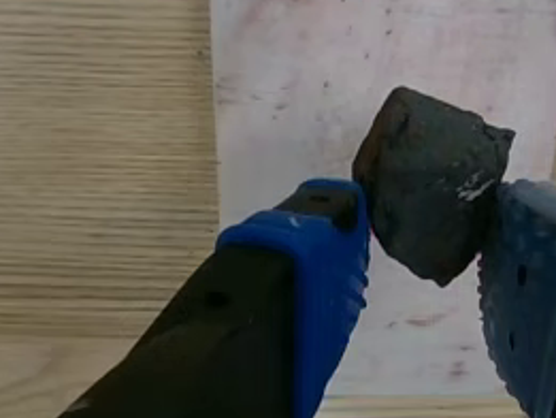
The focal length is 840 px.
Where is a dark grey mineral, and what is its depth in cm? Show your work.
Pixel: (433, 180)
Endpoints: (396, 260), (454, 107)
Apparent size = √((454 − 396)² + (260 − 107)²) = 164 px
True size ≈ 2.8 cm
Depth = focal length × true size ÷ apparent size = 840 × 2.8 ÷ 164 = 14.3 cm
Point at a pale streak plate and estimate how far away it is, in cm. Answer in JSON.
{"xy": [393, 75], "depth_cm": 14.2}
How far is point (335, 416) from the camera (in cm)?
19.7
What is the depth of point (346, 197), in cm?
13.5
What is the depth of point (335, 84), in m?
0.14
